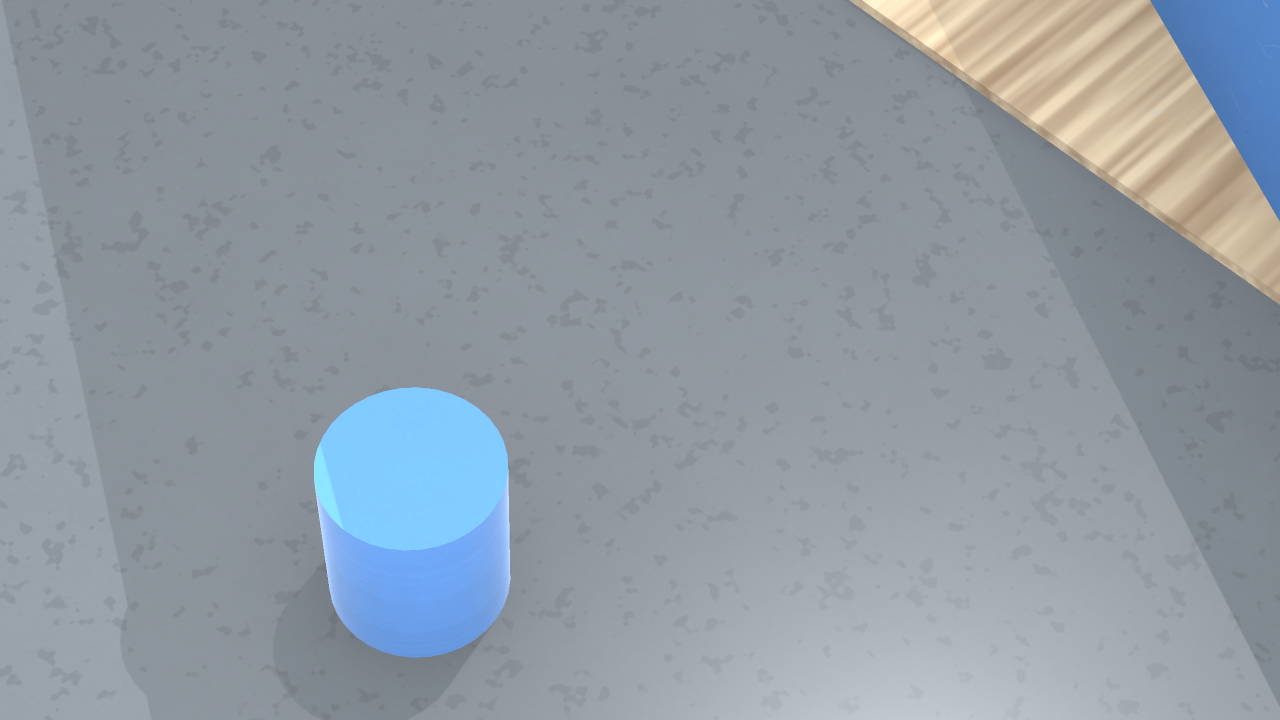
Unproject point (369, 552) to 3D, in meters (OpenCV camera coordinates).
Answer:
(-0.033, 0.024, 0.292)

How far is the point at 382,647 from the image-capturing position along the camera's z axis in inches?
12.24

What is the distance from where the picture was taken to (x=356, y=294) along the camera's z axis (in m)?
0.35

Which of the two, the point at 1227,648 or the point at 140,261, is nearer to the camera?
the point at 1227,648

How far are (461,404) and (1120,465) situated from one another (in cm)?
9.6

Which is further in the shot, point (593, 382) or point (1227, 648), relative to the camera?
point (593, 382)

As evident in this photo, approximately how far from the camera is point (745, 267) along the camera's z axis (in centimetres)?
35.1

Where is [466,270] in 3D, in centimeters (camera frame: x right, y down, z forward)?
(-2.5, -1.3, 34.9)

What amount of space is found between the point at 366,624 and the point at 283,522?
0.02 metres

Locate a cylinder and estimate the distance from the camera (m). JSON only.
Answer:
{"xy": [414, 520], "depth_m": 0.292}

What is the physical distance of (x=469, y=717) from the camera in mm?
307

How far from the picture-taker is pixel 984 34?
37.8 cm

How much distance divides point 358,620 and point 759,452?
6.2cm

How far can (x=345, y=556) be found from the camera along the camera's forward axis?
0.972 feet

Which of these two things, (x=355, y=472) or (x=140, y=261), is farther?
(x=140, y=261)

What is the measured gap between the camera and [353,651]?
0.31 metres

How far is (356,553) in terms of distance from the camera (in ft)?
0.96
